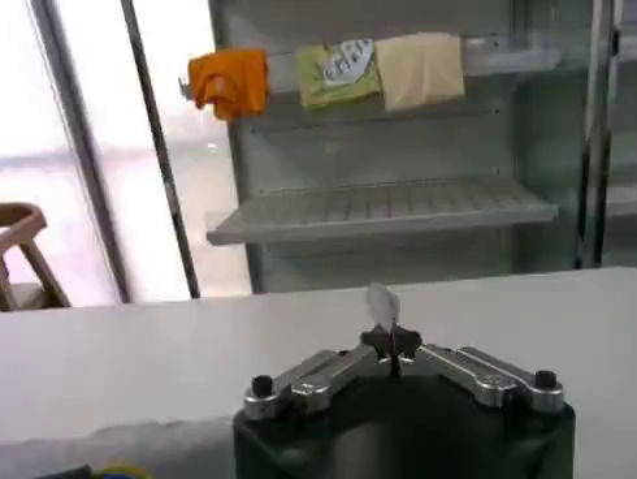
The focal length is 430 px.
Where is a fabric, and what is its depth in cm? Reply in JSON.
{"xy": [419, 59], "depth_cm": 97.8}
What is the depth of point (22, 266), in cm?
181.5
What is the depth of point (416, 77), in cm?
98.5
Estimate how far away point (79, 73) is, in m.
1.594
